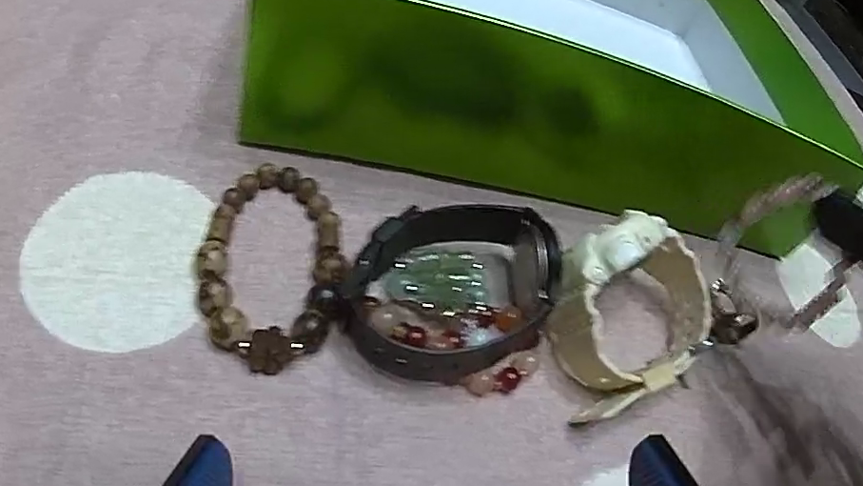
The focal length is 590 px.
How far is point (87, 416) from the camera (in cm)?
13.9
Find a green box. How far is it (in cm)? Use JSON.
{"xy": [457, 16], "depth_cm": 16.2}
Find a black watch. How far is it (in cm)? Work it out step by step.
Pixel: (525, 232)
Edges: (341, 294), (556, 294)
Span in pixels = 556 - 341 = 215 px
Real span ~ 6.5 cm
Distance = focal length * real span / span in pixels = 590 * 6.5 / 215 = 17.8 cm
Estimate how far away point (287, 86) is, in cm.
18.4
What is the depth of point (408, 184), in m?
0.22
